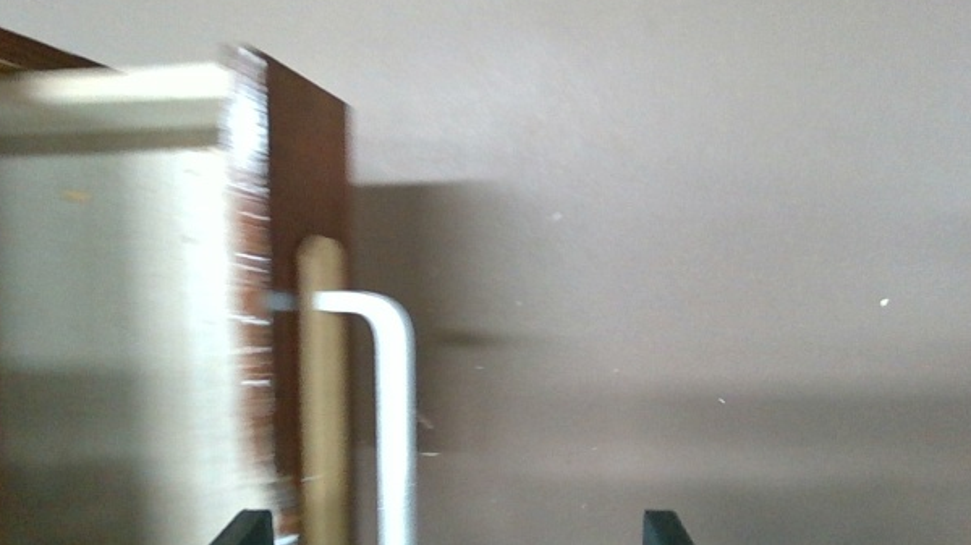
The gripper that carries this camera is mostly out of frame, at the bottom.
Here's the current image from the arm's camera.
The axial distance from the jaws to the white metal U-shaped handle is 75 mm.
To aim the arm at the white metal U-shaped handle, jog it 31 mm left and 48 mm up.
